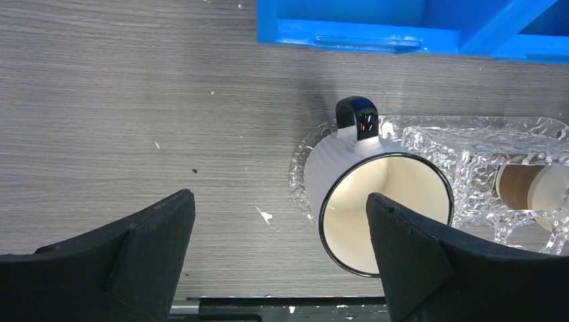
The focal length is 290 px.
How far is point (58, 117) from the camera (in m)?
0.248
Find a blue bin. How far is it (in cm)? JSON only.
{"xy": [504, 29], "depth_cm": 17.7}
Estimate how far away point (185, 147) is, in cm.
26.4
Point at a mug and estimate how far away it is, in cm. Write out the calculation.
Location: (360, 164)
Edge pixels: (320, 237), (406, 150)
Apparent size = √((406 − 320)² + (237 − 150)²) = 122 px
True size ≈ 7.6 cm
Distance = focal length × true size / apparent size = 290 × 7.6 / 122 = 18.1 cm
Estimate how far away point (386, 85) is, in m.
0.260
